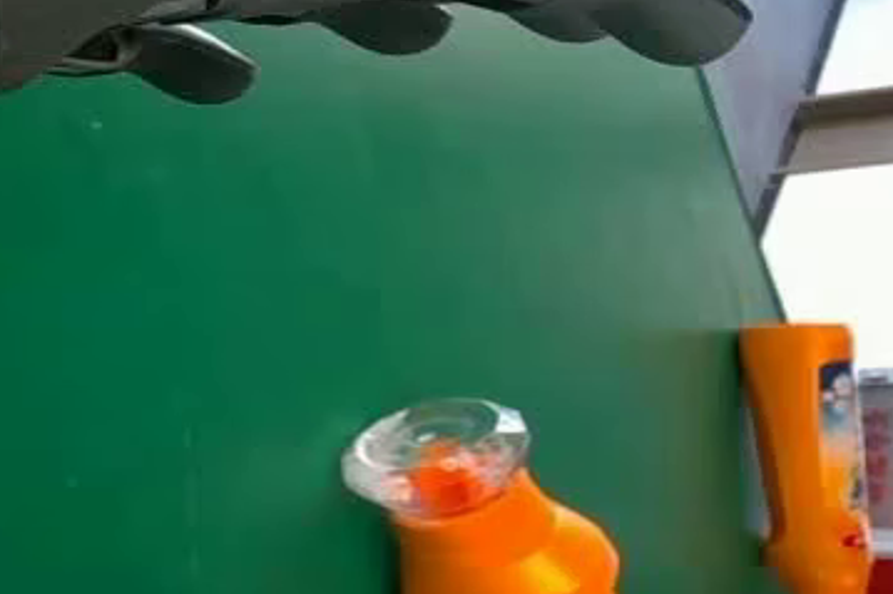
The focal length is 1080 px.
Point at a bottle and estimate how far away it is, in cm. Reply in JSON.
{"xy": [799, 356], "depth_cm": 59.0}
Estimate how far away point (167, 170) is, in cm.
29.4
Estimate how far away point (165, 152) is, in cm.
29.4
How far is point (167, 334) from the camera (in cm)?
29.0
